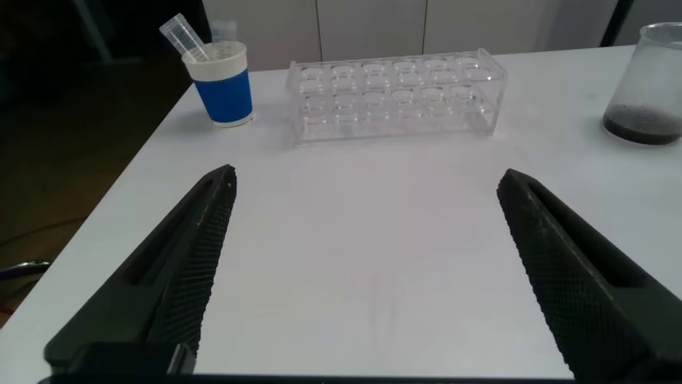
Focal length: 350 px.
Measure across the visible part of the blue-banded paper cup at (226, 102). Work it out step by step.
Real size ≈ 8.8 cm
Endpoints: (215, 60), (232, 126)
Size in pixels = √((232 − 215)² + (126 − 60)²) = 68 px
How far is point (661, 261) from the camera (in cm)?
25.9
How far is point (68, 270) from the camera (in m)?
0.291
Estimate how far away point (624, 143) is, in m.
0.375
